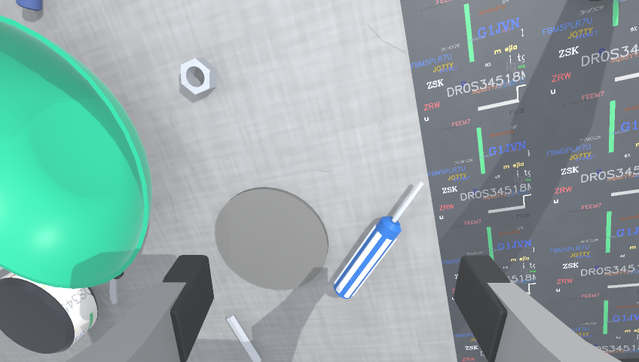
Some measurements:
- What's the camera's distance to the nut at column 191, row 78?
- 21.1 cm
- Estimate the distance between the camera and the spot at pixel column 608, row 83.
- 75.5 cm
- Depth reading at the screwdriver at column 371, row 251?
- 22.1 cm
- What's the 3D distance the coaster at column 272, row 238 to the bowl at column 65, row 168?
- 17.3 cm
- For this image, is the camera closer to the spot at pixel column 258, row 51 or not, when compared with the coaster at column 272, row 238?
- yes
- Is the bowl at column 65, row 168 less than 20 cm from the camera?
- no
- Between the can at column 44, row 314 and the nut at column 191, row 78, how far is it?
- 24.5 cm
